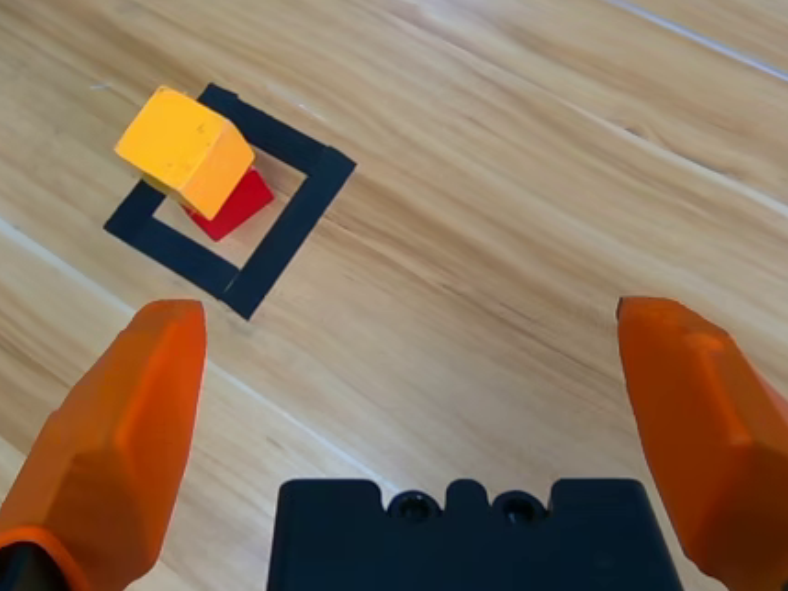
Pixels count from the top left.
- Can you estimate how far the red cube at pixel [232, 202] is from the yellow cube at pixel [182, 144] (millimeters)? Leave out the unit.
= 54
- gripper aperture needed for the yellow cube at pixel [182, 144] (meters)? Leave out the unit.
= 0.053
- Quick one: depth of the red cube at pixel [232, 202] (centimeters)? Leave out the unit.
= 36.3
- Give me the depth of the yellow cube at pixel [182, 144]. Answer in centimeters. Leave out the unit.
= 31.4
